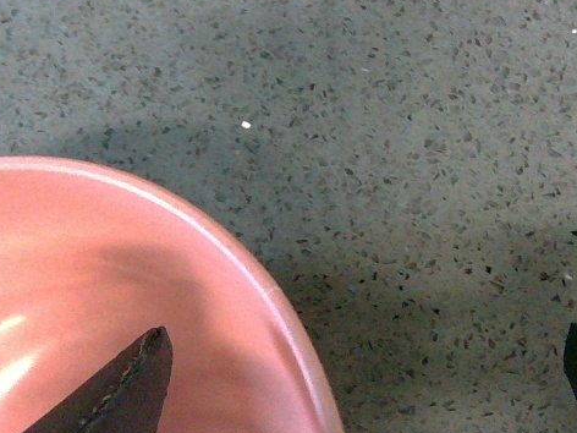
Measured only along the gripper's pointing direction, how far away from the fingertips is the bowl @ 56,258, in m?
0.024 meters

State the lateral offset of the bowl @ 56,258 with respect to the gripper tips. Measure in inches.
2.8 inches left

